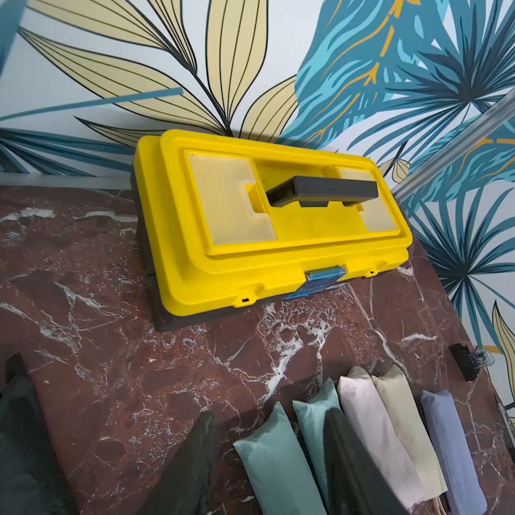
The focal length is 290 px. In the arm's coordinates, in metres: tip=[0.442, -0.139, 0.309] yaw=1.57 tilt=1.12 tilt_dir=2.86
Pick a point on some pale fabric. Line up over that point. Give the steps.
Pale fabric: at (363, 408)
Where the gripper would land: (134, 443)
Offset right in the image ≈ 0.297 m
Offset up in the image ≈ 0.044 m
Image right, in the arm's axes = (cos(yaw), sin(yaw)) = (cos(1.57), sin(1.57)) = (0.001, 1.000)
Image up, in the arm's axes = (-sin(yaw), cos(yaw)) = (-1.000, 0.001)
Move = offset right * image right + offset up * image up = 0.297 * (0.001, 1.000) + 0.044 * (-1.000, 0.001) = (-0.044, 0.297) m
Goal = tip + move = (0.442, -0.139) + (-0.044, 0.297) = (0.398, 0.158) m
Distance to move = sqrt((-0.044)^2 + 0.297^2) = 0.300 m
Lined up to begin with (within 0.02 m)? 0.300 >= 0.02, so no
